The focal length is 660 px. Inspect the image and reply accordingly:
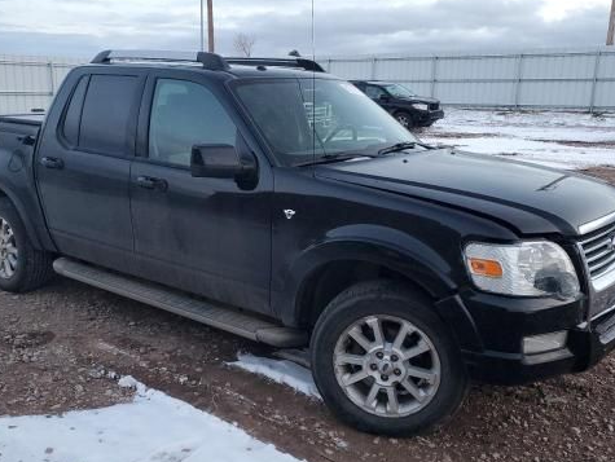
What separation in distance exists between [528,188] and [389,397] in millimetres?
1308

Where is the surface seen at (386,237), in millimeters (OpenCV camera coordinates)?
(383, 32, 3223)

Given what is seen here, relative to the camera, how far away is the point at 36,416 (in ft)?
11.6

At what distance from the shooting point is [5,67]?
2418cm

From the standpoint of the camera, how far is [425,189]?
3.30 metres

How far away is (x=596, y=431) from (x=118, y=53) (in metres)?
4.05

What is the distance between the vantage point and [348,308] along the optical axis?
3373 mm

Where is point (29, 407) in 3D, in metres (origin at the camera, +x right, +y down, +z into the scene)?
(-1.56, 0.98, 3.65)

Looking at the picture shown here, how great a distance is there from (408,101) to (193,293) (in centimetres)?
1798

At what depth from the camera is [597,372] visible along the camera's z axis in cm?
419

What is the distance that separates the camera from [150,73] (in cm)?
442

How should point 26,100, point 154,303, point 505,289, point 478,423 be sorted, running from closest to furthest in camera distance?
1. point 505,289
2. point 478,423
3. point 154,303
4. point 26,100

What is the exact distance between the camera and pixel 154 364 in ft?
13.9

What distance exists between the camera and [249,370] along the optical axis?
4.13m

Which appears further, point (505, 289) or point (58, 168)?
point (58, 168)

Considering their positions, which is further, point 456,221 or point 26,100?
point 26,100

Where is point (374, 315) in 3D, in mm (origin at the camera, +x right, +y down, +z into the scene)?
(337, 421, 3311)

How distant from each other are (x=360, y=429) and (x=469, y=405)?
737 millimetres

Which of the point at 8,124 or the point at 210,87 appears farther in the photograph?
the point at 8,124

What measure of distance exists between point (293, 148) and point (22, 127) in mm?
2615

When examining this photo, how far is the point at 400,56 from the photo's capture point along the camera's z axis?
3380 cm

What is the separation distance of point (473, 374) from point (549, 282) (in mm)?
549

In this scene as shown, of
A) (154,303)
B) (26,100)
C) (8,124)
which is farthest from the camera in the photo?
(26,100)
